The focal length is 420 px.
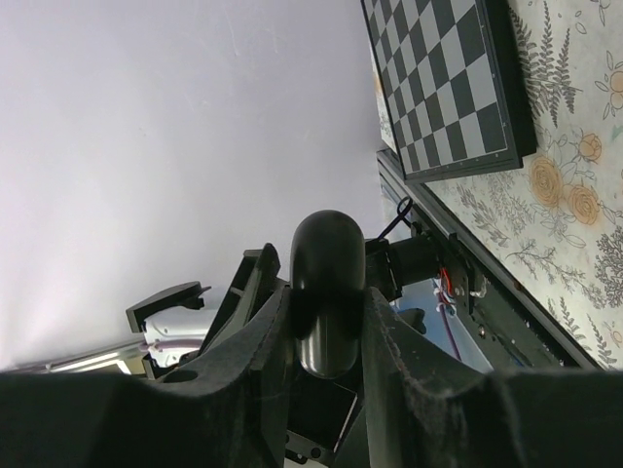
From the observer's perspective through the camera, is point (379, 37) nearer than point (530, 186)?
No

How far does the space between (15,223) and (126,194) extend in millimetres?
203

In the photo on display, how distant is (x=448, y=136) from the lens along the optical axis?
0.407 m

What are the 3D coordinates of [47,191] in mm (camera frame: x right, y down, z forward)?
(-465, -75, 759)

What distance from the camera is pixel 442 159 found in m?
0.438

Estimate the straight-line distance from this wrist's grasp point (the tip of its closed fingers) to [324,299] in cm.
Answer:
2.3

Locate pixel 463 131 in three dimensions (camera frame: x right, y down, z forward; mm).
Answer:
(136, -92, 371)

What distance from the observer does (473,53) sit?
31.8 centimetres

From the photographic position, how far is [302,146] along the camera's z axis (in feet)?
2.601

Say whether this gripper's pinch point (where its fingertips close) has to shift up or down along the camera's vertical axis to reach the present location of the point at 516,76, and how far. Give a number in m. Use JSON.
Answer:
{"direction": "up", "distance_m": 0.133}

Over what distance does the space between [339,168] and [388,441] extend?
0.777 meters

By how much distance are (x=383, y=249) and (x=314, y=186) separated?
32.6 centimetres

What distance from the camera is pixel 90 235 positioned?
0.809 meters

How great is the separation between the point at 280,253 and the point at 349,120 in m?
0.310

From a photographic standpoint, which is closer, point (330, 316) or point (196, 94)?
point (330, 316)

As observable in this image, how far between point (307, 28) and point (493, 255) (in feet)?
1.596

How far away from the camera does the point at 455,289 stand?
547 millimetres

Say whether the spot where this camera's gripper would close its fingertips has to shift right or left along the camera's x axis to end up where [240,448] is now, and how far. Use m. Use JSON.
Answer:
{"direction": "left", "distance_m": 0.017}

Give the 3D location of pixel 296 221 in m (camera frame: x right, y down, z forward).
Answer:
(-0.030, -0.025, 0.870)

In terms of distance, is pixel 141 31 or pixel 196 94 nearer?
pixel 141 31

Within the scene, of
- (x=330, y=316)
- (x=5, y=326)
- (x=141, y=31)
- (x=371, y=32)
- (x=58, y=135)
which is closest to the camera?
(x=330, y=316)

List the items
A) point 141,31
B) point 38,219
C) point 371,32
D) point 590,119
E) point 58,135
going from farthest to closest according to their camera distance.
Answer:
1. point 38,219
2. point 58,135
3. point 141,31
4. point 371,32
5. point 590,119

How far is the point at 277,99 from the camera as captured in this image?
0.744 m

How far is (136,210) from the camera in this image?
79.9 cm

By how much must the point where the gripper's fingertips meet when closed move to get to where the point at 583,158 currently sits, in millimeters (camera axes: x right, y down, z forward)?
(166, -68, 108)

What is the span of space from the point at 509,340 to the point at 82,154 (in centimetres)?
71.9

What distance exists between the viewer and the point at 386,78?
0.557 meters
